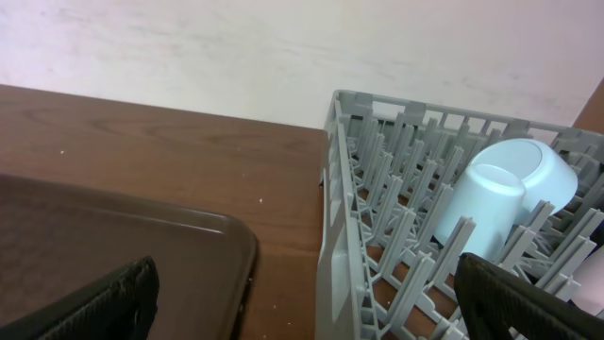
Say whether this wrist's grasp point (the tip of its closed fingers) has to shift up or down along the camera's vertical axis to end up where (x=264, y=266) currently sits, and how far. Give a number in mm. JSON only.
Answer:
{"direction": "down", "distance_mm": 63}

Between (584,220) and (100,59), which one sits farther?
(100,59)

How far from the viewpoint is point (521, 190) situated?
0.957 feet

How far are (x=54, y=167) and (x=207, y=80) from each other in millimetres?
287

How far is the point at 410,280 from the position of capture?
23.3cm

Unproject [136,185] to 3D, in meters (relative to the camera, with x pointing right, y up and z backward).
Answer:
(-0.205, -0.021, -0.385)

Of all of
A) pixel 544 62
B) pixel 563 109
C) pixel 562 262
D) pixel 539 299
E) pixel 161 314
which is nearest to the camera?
pixel 539 299

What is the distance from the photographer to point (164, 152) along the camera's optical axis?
1.511 ft

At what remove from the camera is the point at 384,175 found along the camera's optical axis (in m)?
0.36

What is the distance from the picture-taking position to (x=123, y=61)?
56.3 cm

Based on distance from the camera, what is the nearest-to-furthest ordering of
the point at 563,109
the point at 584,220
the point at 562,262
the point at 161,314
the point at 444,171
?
the point at 161,314
the point at 562,262
the point at 584,220
the point at 444,171
the point at 563,109

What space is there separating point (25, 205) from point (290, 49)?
1.436ft

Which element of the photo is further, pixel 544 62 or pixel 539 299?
pixel 544 62

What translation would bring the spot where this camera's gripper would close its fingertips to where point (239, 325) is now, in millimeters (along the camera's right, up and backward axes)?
(-49, -94, -156)

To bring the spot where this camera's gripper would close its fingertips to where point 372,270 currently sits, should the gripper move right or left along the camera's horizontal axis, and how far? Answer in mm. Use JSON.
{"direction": "right", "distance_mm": 75}

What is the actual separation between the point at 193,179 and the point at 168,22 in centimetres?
30.6

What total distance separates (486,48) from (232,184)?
0.51 meters

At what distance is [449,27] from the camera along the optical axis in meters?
0.53

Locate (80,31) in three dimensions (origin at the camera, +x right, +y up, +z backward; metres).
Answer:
(-0.388, 0.243, -0.539)

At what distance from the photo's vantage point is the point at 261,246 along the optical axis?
0.33 metres

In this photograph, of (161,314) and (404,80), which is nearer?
(161,314)

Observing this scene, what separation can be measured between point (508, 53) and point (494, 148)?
260 millimetres

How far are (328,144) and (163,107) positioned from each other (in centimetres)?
36.9

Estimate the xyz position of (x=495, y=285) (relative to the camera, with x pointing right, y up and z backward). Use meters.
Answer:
(0.050, -0.030, -0.077)

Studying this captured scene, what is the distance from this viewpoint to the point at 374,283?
303 mm

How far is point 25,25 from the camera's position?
536 mm

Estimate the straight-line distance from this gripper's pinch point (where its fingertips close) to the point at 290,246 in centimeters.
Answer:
24.5
